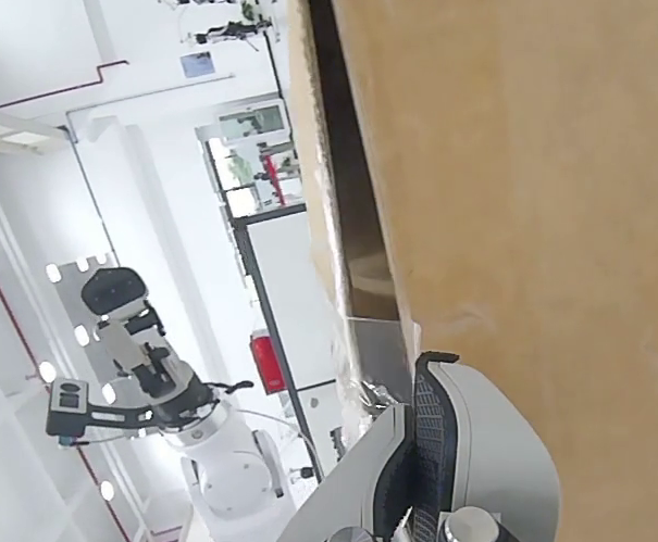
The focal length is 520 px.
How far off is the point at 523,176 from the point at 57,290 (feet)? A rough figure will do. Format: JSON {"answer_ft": 22}
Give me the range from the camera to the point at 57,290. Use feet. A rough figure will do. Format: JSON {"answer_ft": 21}
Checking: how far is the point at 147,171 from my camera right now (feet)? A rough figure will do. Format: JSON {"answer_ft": 19}
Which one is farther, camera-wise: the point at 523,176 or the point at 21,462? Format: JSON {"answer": "point at 21,462"}
